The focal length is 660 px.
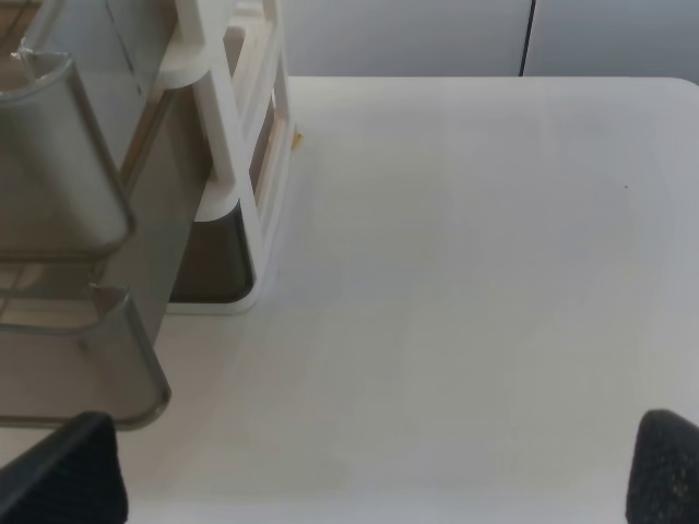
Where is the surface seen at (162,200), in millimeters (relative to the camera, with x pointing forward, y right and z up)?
(323, -90, 33)

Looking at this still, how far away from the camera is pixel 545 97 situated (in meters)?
0.628

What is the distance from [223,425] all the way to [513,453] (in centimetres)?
17.7

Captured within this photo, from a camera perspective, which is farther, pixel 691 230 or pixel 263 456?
pixel 691 230

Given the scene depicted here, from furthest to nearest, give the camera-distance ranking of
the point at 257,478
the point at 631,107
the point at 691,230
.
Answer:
the point at 631,107
the point at 691,230
the point at 257,478

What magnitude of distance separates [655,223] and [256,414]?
1.095ft

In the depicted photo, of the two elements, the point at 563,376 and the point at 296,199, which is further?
the point at 296,199

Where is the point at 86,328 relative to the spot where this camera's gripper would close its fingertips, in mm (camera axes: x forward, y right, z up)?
(132, -104, 7)

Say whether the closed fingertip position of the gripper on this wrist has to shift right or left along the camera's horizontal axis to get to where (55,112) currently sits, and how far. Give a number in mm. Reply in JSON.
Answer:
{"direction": "left", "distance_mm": 94}

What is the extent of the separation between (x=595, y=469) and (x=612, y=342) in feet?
0.309

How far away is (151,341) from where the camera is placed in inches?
12.23

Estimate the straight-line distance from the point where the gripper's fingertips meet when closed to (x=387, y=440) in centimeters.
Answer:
29.0

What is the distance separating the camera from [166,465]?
1.302ft

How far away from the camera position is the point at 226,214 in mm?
401

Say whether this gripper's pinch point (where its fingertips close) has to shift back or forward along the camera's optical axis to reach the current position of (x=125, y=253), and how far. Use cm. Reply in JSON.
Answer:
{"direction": "forward", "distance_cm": 16.1}

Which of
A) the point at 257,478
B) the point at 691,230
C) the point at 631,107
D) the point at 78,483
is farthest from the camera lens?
the point at 631,107

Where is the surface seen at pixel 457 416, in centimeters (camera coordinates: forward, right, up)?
(40.7, 6.8, -9.2)

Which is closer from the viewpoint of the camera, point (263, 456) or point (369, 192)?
point (263, 456)

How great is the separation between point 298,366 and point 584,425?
18.2cm

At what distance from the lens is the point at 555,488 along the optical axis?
37.5 centimetres

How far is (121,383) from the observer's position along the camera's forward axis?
0.283 m

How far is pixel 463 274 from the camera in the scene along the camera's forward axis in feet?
1.593

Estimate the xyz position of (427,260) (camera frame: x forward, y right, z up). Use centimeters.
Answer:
(49.7, 6.1, 0.5)

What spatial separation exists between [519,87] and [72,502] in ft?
2.022

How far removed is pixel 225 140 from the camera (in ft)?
1.209

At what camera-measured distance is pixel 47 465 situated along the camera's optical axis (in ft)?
0.315

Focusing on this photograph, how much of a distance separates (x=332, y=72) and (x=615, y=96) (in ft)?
0.969
